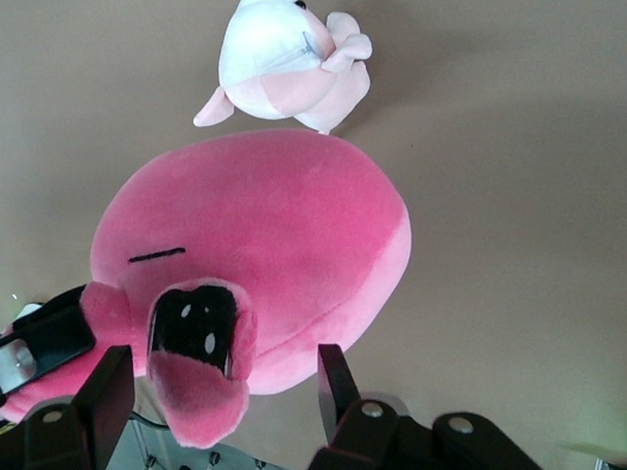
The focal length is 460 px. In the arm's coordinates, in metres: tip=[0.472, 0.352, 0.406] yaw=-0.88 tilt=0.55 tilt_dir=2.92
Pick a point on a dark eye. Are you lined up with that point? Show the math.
Dark eye: at (195, 334)
Spot straight below the gripper: (224, 362)
Offset right in the image ≈ -0.011 m
Offset up in the image ≈ 0.010 m
Image right, in the arm's axes = (cos(yaw), sin(yaw)) = (cos(-0.88), sin(-0.88)) = (0.637, -0.771)
Image up, in the arm's axes = (-sin(yaw), cos(yaw)) = (0.771, 0.637)
Move = offset right · image right + offset up · image up = -0.011 · (0.637, -0.771) + 0.010 · (0.771, 0.637) = (0.001, 0.015) m
Target = tip + move = (0.472, 0.352) + (0.001, 0.015) = (0.473, 0.367) m
Length of the move = √(0.001² + 0.015²) = 0.015 m
Lined up (within 0.02 m)? 0.015 < 0.02, so yes
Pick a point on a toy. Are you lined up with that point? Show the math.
Toy: at (287, 217)
Spot straight below the gripper: (224, 362)
Offset right in the image ≈ 0.004 m
Offset up in the image ≈ 0.035 m
Image right, in the arm's axes = (cos(yaw), sin(yaw)) = (cos(-0.88), sin(-0.88)) = (0.637, -0.771)
Image up, in the arm's axes = (-sin(yaw), cos(yaw)) = (0.771, 0.637)
Move = offset right · image right + offset up · image up = 0.004 · (0.637, -0.771) + 0.035 · (0.771, 0.637) = (0.030, 0.019) m
Target = tip + move = (0.472, 0.352) + (0.030, 0.019) = (0.502, 0.371) m
Length of the move = √(0.030² + 0.019²) = 0.036 m
Lined up (within 0.02 m)? 0.036 ≥ 0.02, so no
